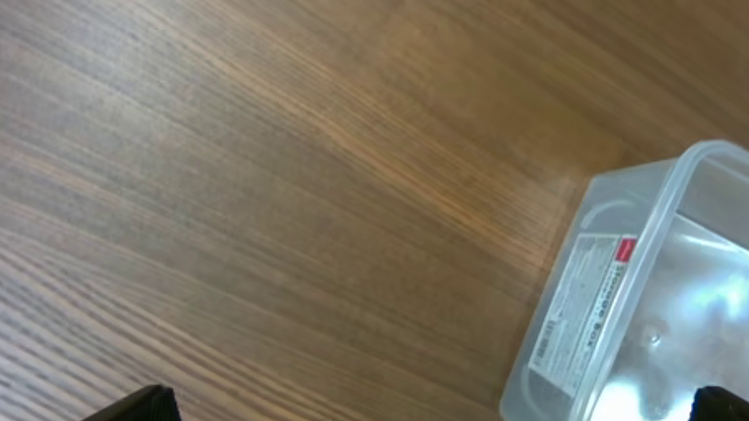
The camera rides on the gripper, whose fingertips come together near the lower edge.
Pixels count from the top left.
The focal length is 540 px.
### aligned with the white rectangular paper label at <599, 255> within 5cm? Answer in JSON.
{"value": false}

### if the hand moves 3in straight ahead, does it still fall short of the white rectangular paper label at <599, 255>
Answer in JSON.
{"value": true}

